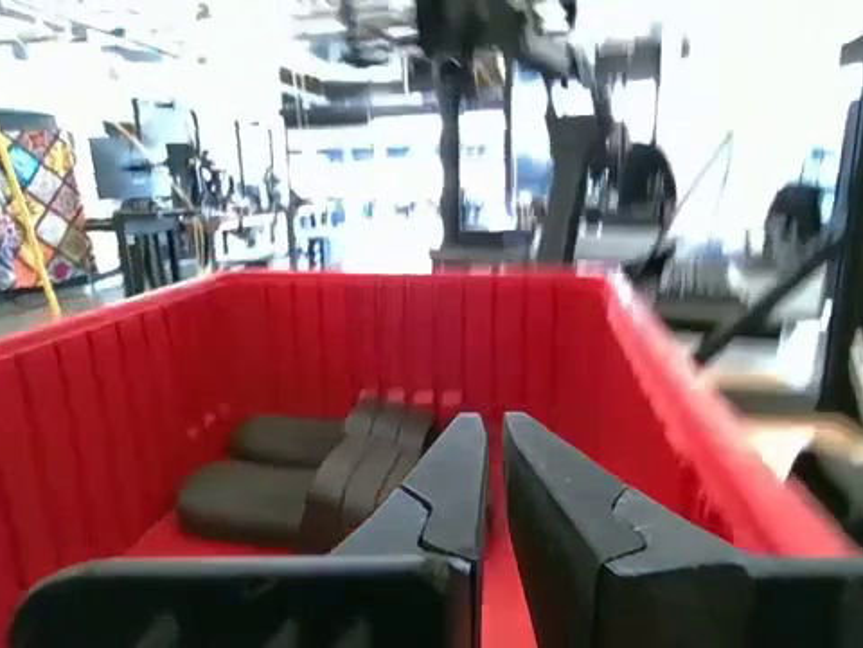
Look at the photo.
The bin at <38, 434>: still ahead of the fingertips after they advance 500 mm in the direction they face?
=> No.
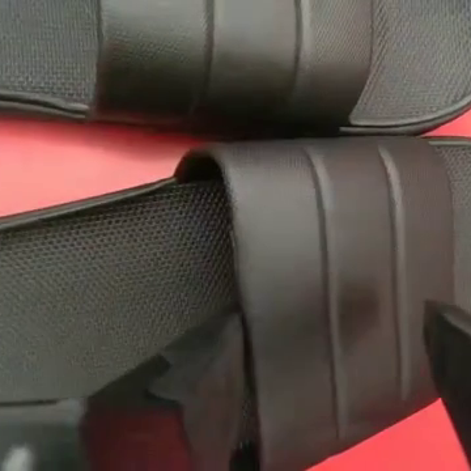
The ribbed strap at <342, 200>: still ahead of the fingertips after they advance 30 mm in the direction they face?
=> No.
